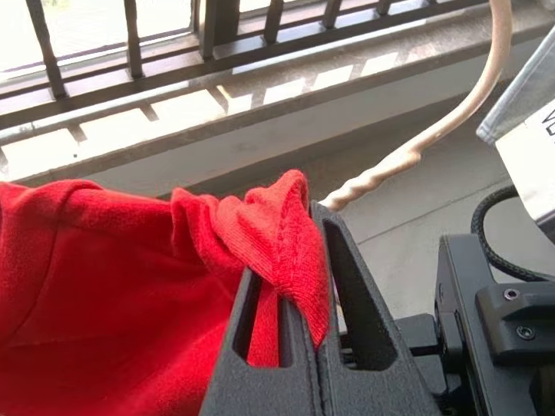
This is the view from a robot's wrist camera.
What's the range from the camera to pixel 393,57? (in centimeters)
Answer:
109.0 cm
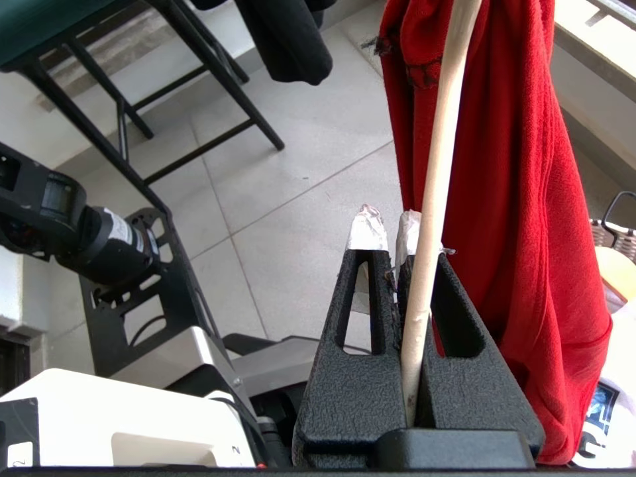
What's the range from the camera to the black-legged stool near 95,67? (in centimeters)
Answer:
135.1 cm
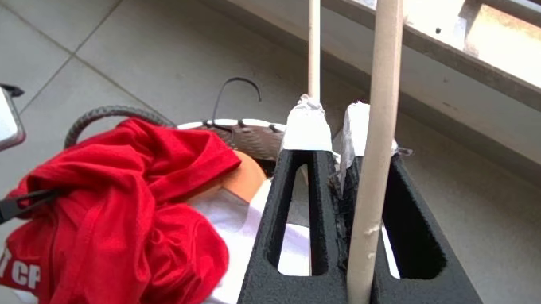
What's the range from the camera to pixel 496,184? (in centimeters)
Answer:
82.3 cm
